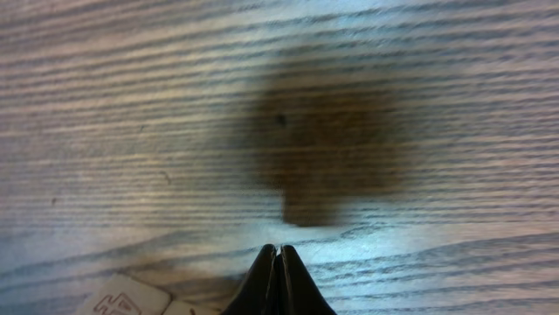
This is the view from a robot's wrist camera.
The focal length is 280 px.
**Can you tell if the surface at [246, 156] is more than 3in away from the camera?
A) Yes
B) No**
A

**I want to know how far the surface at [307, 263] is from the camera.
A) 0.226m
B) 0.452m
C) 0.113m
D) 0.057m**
C

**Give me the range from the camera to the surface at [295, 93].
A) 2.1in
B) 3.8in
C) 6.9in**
B

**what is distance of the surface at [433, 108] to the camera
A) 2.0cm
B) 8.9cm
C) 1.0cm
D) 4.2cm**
B

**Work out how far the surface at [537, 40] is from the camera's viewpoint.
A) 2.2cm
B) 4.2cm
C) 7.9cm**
C

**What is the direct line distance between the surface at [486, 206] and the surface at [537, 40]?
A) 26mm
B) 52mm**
B

